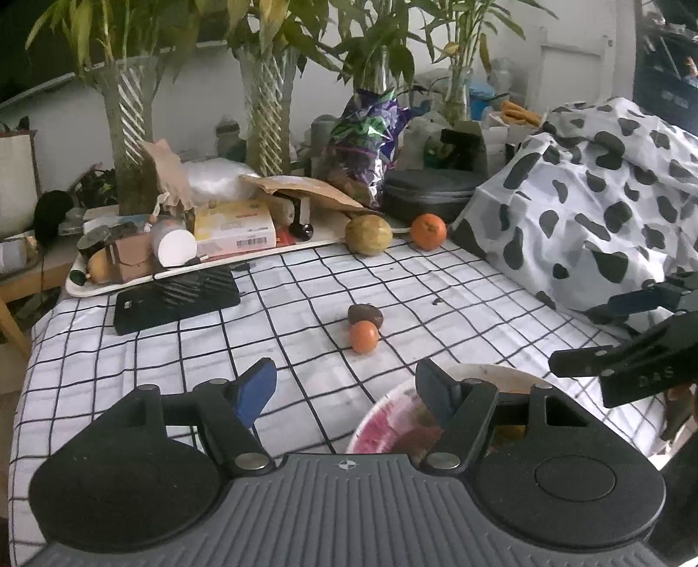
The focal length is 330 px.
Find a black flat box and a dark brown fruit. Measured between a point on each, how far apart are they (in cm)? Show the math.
Black flat box: at (175, 299), depth ≈ 31.5 cm
Dark brown fruit: at (365, 314), depth ≈ 30.2 cm
Gap across the image ≈ 20.3 cm
Depth gap = 31.5 - 30.2 = 1.3 cm
Distance = √(gap across the image² + depth gap²) = √(20.3² + 1.3²) = 20.3 cm
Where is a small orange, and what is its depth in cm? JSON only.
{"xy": [363, 336], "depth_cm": 27.9}
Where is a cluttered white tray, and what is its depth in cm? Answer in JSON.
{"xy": [109, 286], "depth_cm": 31.2}
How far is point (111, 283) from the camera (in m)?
0.321
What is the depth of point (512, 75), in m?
1.029
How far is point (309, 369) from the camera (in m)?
0.267
